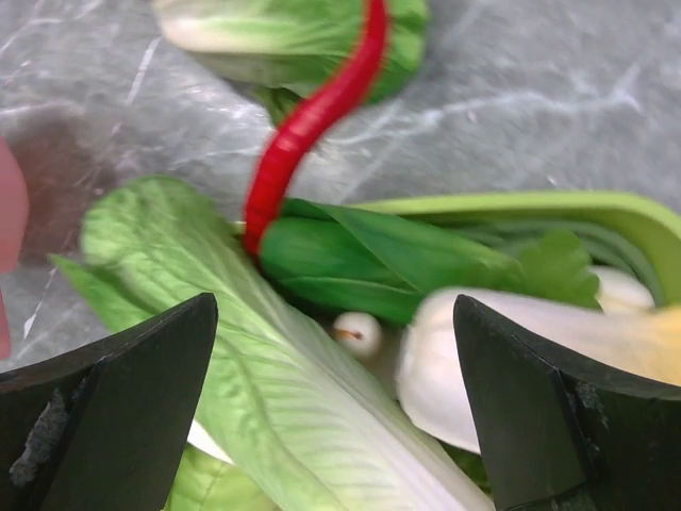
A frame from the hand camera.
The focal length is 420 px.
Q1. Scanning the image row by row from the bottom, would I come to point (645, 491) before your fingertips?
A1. yes

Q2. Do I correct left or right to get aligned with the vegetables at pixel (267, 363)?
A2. left

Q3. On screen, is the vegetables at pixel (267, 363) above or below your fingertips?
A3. below

